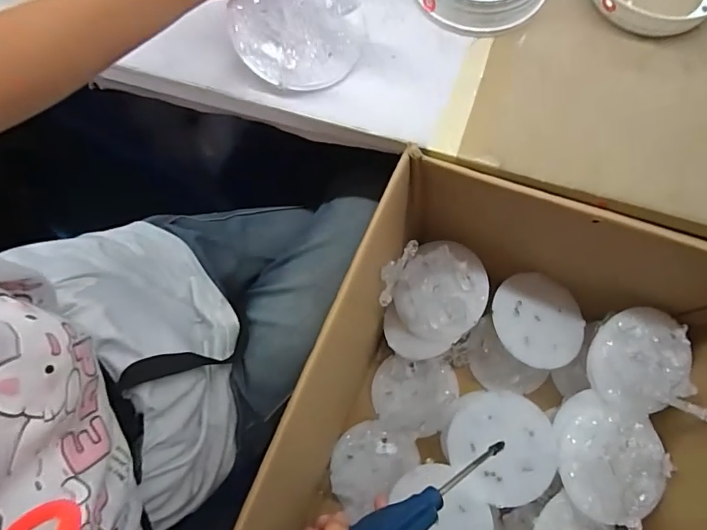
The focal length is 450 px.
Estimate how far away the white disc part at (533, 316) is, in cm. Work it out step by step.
Opposite edges: (538, 273), (538, 369)
Real size ≈ 12.9 cm
Size in the image = 369 - 273 = 96 px
Depth = focal length * real size / size in the image = 450 * 12.9 / 96 = 60.5 cm
